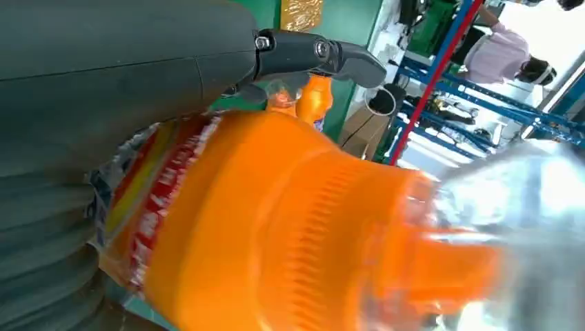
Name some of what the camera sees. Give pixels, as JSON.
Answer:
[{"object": "bottle", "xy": [289, 227]}]

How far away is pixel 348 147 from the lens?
968 millimetres

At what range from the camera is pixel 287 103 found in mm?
484
